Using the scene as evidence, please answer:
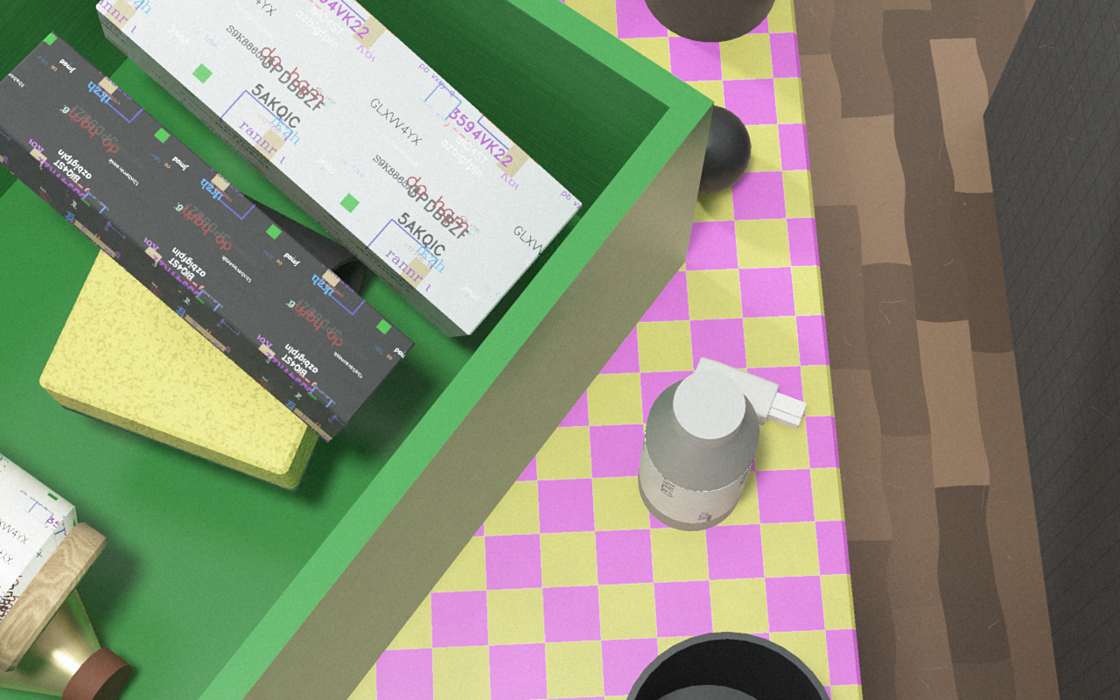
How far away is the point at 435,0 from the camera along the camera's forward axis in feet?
2.947

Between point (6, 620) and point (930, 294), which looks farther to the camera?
point (930, 294)

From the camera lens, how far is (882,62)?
178.6cm

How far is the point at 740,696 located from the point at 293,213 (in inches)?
12.45

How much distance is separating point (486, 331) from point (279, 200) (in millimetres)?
122

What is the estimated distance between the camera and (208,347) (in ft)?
2.832

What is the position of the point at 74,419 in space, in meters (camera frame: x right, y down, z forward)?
(-0.227, 0.033, 0.962)

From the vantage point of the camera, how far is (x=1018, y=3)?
5.930 ft

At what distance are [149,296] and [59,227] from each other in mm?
146

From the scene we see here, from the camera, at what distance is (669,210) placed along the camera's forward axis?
89.0 cm

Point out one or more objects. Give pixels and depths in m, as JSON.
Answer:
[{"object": "bottle", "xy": [697, 451], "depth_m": 0.864}]

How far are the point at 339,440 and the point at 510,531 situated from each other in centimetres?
9.1

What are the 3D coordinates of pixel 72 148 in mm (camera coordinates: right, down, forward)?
(-192, -79, 808)

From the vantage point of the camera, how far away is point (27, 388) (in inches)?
38.06

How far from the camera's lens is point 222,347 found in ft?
2.754

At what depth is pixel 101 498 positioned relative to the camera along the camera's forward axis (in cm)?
94.9

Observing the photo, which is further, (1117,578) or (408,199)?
(1117,578)

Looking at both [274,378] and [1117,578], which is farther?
[1117,578]
